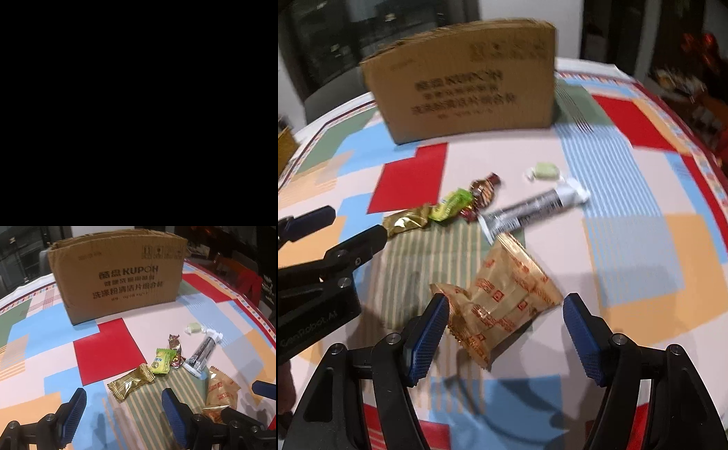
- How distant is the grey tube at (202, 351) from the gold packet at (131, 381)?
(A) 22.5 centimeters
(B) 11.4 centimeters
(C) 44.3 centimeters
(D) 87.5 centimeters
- (B) 11.4 centimeters
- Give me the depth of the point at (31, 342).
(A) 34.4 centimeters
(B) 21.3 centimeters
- (B) 21.3 centimeters
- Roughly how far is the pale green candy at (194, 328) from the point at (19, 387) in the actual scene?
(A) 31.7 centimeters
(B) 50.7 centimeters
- (A) 31.7 centimeters
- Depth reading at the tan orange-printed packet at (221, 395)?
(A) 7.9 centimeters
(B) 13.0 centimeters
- (B) 13.0 centimeters
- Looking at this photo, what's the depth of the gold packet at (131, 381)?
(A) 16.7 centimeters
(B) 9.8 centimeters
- (A) 16.7 centimeters
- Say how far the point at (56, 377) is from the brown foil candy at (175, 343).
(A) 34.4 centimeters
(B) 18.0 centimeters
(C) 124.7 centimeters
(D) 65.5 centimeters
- (B) 18.0 centimeters
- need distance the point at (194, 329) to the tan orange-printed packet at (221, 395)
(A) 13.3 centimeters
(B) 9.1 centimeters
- (A) 13.3 centimeters
